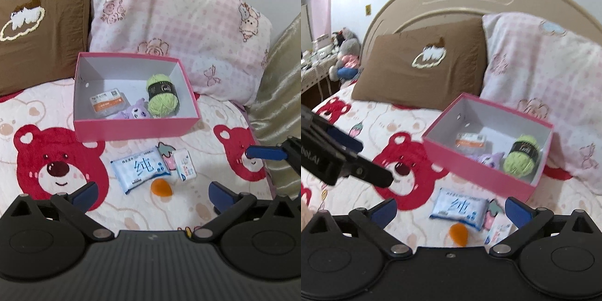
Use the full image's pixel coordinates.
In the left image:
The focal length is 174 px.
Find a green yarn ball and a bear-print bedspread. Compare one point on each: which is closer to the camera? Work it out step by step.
Green yarn ball: pixel (161, 97), depth ≈ 43.6 cm
Bear-print bedspread: pixel (10, 120), depth ≈ 34.8 cm
Depths: 34.8 < 43.6
Answer: bear-print bedspread
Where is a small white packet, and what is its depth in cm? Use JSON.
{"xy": [184, 164], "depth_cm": 43.2}
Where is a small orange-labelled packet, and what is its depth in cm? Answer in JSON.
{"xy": [107, 102], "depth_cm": 42.2}
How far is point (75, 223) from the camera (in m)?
0.06
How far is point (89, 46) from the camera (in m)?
0.44
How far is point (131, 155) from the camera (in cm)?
41.3
